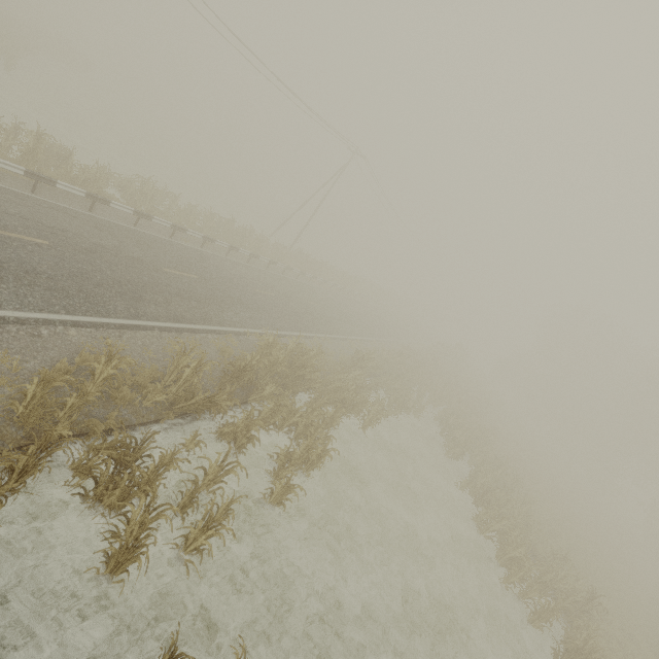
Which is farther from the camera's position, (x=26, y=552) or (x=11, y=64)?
(x=11, y=64)

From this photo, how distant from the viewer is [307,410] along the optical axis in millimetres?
12484

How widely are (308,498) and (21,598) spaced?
7.11 metres

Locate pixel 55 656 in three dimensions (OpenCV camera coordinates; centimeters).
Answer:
(-412, 490, 494)

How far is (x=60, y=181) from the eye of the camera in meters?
13.2

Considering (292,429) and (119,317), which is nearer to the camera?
(119,317)

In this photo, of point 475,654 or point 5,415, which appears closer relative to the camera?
point 5,415

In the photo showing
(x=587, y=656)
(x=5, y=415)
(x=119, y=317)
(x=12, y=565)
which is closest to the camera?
(x=12, y=565)

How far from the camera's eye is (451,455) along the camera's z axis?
2009 cm

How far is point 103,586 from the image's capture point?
19.2 feet

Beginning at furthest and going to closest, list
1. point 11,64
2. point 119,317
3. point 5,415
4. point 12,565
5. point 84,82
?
point 84,82
point 11,64
point 119,317
point 5,415
point 12,565

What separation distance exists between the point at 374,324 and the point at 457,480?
17445 millimetres

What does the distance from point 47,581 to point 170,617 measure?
2217 millimetres

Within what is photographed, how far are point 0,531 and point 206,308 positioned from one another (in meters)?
9.62

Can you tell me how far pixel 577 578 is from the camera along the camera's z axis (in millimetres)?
14555

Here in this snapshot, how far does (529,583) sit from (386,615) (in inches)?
296

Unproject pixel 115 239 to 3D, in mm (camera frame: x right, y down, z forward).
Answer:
(-8957, -3777, 13812)

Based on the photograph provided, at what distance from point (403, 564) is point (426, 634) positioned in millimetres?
1864

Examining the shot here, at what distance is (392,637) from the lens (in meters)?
8.83

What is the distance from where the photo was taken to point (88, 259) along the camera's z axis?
37.6ft

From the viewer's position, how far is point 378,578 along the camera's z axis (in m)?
10.1
